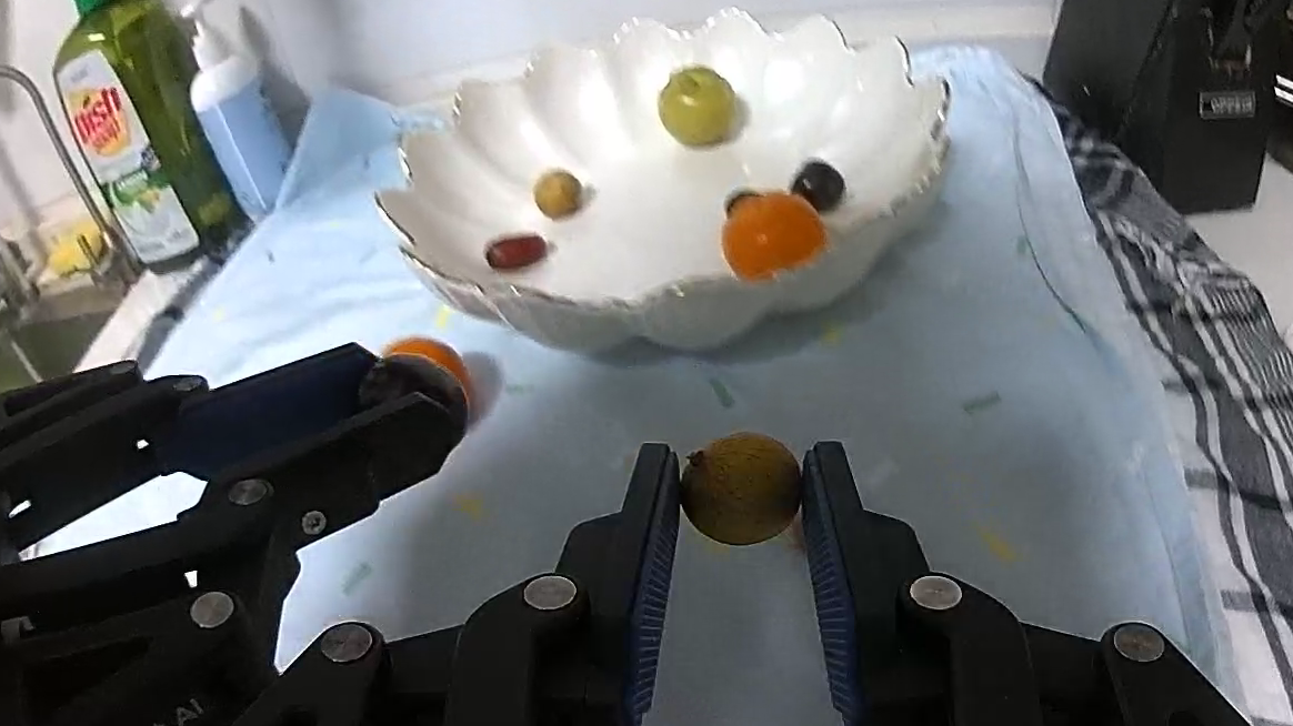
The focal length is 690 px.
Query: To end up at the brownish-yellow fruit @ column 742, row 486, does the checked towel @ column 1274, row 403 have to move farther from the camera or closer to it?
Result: closer
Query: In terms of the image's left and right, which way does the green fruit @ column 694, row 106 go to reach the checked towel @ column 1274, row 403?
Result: right
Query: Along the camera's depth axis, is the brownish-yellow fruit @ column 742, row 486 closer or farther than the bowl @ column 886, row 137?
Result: closer
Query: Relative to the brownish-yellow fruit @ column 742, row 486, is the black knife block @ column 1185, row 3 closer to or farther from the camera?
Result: farther
